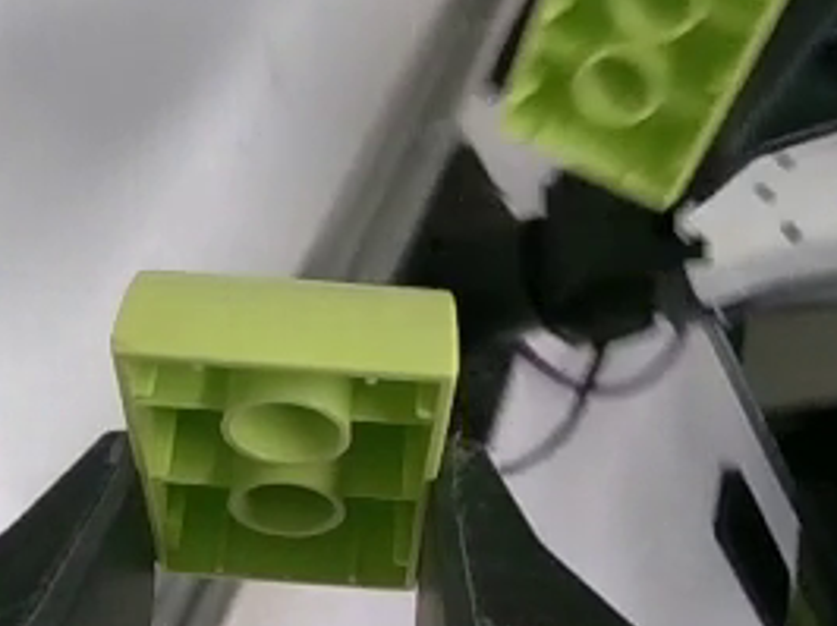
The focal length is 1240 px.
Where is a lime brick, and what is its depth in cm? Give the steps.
Pixel: (287, 401)
Edges: (126, 418), (443, 442)
Apparent size = sqrt((443 - 126)^2 + (442 - 418)^2) = 318 px
Actual size ≈ 3.3 cm
Distance from the camera = focal length * actual size / apparent size = 1240 * 3.3 / 318 = 12.9 cm
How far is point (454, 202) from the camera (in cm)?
70.2
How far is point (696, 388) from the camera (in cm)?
99.6
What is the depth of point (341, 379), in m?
0.122
